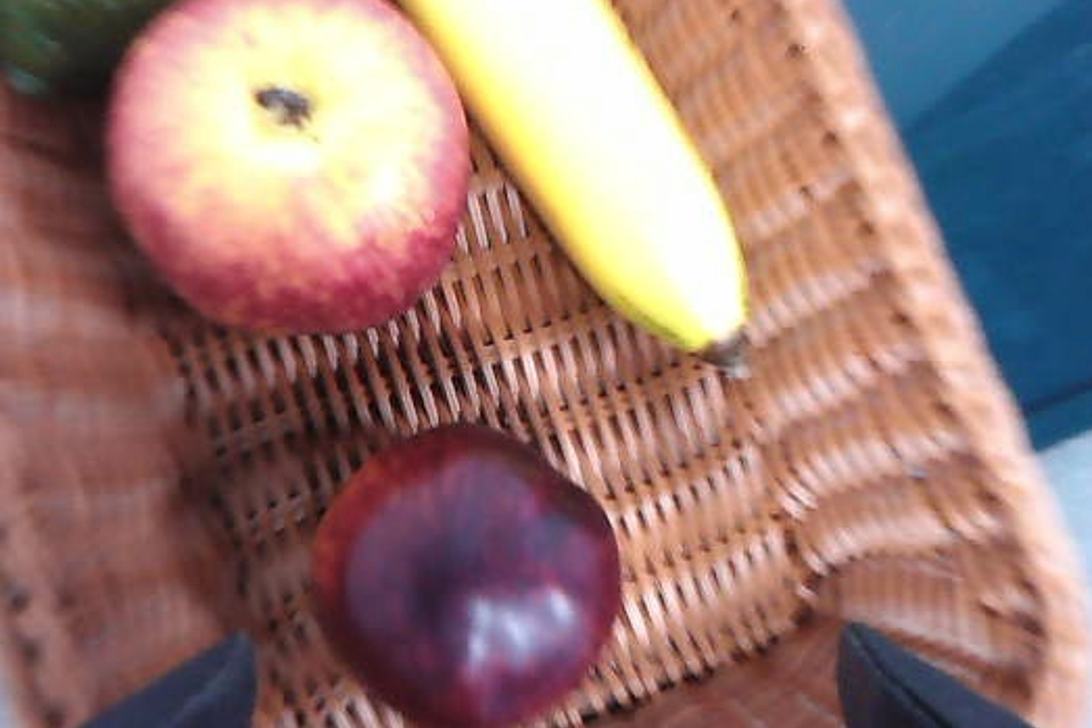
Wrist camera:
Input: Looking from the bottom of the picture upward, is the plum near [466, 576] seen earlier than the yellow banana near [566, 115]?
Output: Yes.
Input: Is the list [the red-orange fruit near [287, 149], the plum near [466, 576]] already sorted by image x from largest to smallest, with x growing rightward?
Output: No.
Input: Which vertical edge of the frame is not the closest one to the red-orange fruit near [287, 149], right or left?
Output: Right.
